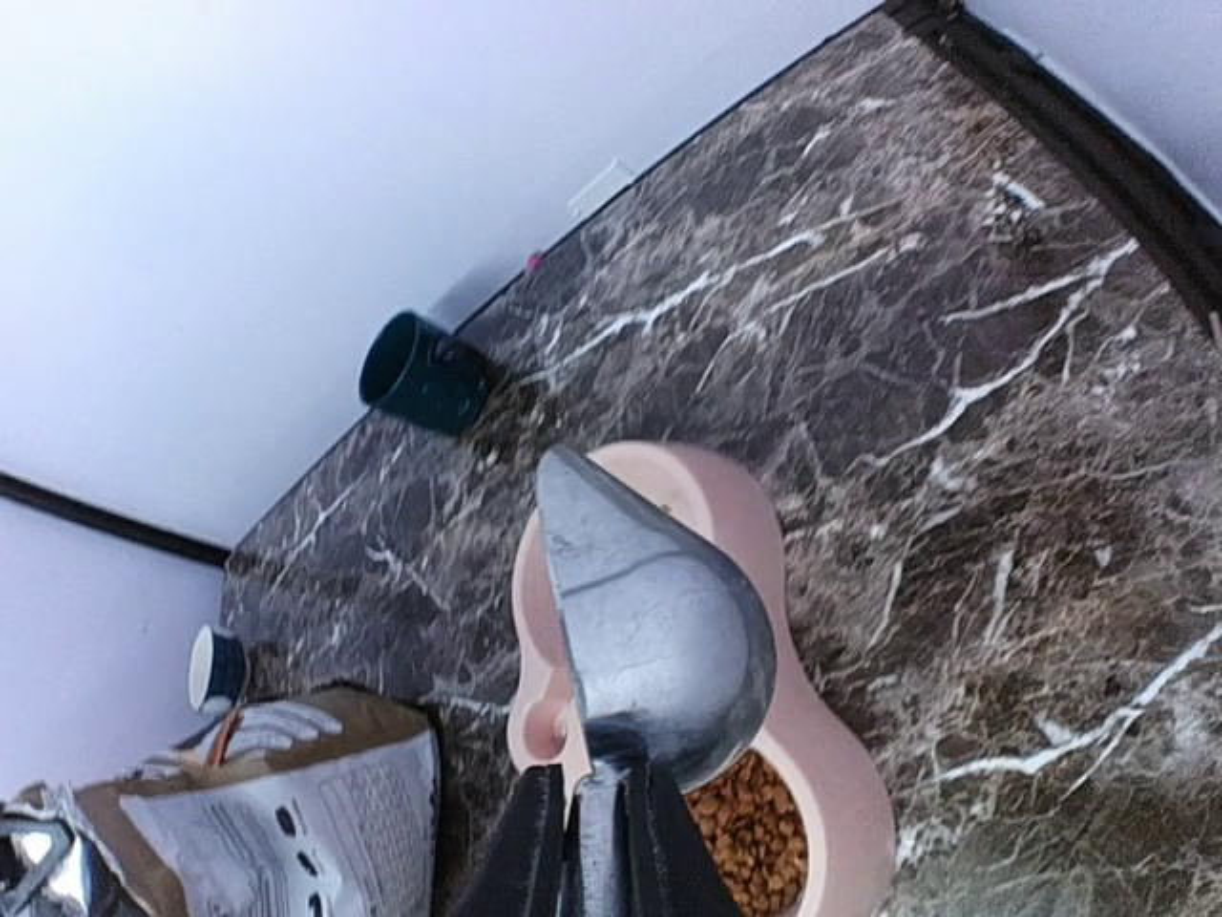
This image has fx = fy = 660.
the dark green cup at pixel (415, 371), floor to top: 86 millimeters.
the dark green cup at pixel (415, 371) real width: 78 millimeters.
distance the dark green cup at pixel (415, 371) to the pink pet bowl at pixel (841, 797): 414 millimeters.
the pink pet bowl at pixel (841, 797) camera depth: 232 millimeters.
